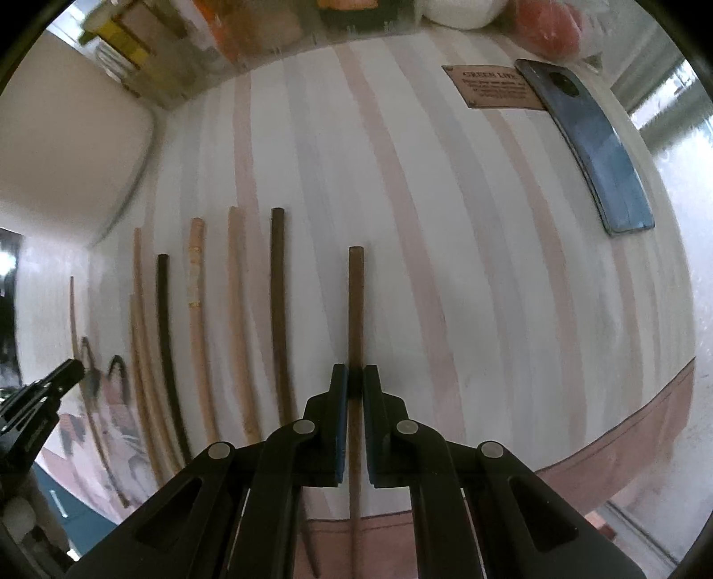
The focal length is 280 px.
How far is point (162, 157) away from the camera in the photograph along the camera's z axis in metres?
0.15

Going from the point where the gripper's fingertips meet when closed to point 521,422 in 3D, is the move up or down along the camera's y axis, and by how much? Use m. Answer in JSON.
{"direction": "down", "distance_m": 0.026}

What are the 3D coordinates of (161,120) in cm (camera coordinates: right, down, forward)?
(-17.5, -16.3, 15.7)

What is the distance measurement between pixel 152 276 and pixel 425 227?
17.2 cm

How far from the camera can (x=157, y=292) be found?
0.469 ft

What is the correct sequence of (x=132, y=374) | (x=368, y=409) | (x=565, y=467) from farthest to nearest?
1. (x=132, y=374)
2. (x=565, y=467)
3. (x=368, y=409)

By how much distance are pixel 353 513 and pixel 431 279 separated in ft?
0.44

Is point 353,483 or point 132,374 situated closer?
point 353,483

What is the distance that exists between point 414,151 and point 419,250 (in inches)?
2.24

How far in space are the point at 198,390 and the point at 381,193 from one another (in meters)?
0.15

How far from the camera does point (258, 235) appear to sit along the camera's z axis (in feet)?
0.45

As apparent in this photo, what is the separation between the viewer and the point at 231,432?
13.2 centimetres

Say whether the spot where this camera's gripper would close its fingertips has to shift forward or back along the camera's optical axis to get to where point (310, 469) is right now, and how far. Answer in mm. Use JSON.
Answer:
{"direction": "back", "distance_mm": 66}

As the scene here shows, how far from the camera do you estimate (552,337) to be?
116 mm

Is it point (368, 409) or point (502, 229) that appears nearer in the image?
point (368, 409)

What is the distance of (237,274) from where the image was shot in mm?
137

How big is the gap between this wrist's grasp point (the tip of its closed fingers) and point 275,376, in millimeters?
42

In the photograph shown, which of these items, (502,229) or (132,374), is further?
(132,374)

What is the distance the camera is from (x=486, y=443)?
0.211 feet

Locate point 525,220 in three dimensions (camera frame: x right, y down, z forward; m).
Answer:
(0.089, -0.043, 0.121)

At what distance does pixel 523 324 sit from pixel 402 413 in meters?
0.08

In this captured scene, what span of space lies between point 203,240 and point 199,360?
70 mm

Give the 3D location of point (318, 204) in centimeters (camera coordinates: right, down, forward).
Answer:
(-2.0, -5.0, 13.4)

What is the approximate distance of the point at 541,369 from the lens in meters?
0.12

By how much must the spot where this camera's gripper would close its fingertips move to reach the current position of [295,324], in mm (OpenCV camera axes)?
(-31, -26, 3)

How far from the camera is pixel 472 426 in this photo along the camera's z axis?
118mm

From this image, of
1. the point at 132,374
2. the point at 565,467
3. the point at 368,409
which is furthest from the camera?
the point at 132,374
